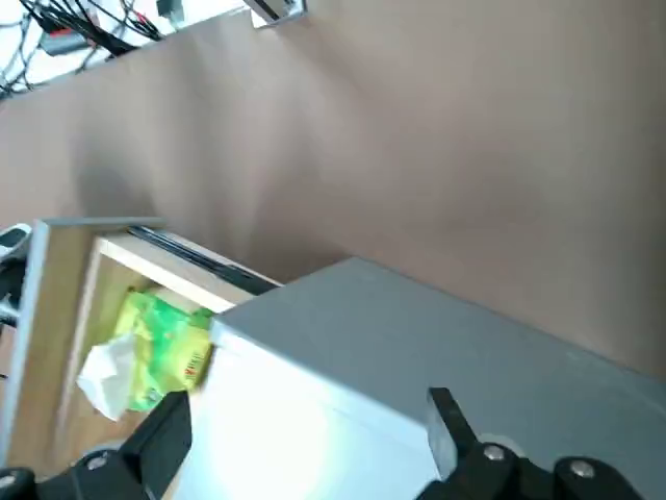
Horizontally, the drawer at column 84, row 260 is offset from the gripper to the left.
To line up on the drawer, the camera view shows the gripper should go up.
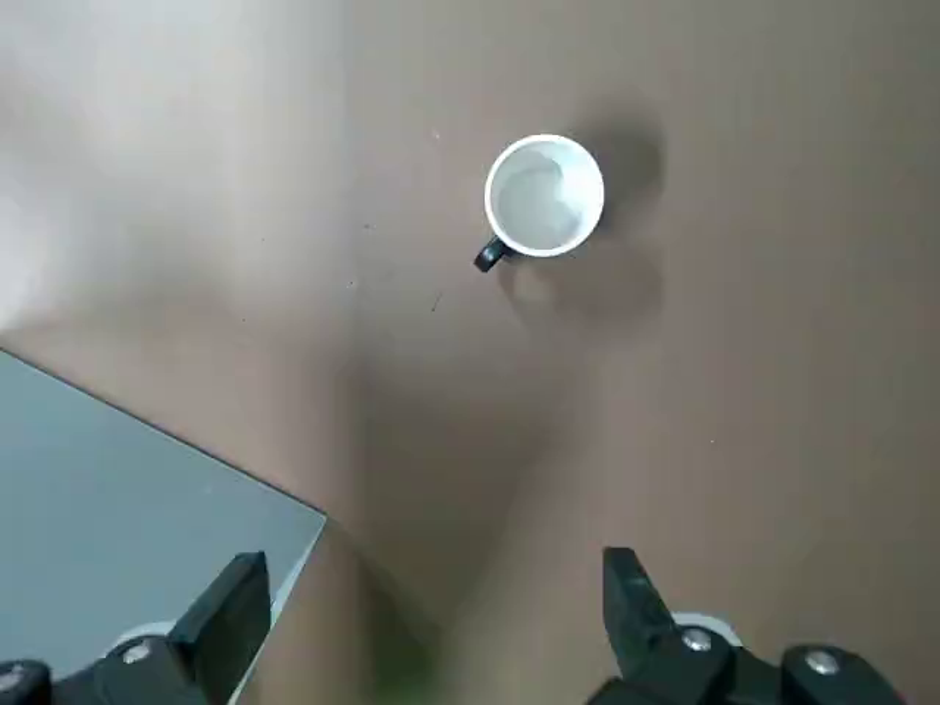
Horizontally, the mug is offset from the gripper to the right.
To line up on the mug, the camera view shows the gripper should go up.
